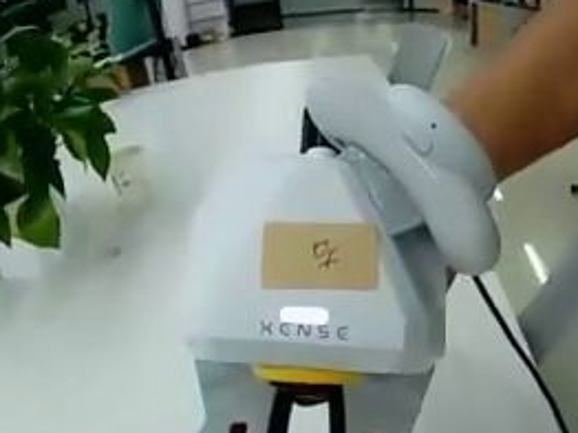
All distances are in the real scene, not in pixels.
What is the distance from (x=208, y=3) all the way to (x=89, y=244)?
6392 mm

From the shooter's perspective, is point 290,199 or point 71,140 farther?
point 71,140

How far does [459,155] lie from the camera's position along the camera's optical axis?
0.335 ft

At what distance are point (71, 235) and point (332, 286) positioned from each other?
0.701 metres

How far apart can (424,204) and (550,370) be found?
37.1cm

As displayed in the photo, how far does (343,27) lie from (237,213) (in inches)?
257.30

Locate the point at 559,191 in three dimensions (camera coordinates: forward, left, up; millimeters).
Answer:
(2145, -1388, 213)

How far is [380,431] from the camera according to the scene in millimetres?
148

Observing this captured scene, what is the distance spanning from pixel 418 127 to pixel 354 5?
6671mm

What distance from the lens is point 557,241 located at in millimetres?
1759

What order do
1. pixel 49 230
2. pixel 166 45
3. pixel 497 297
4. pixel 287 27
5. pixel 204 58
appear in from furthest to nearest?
pixel 287 27, pixel 204 58, pixel 166 45, pixel 49 230, pixel 497 297

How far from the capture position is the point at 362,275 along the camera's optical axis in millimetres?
101

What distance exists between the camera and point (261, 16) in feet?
20.489

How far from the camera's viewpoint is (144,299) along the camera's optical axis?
1.711ft

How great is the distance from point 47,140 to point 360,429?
1.746 feet

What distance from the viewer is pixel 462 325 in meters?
0.421

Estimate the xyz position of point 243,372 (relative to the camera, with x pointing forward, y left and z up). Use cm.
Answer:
(15.6, 1.6, -5.4)

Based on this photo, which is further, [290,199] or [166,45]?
[166,45]

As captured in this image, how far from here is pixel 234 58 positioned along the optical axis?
4930 millimetres

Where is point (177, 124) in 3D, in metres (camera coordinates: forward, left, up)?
(1.122, 0.270, 0.236)

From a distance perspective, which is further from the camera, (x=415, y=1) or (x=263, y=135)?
(x=415, y=1)

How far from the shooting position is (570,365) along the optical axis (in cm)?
35.7

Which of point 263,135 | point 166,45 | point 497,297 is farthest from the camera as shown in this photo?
point 166,45
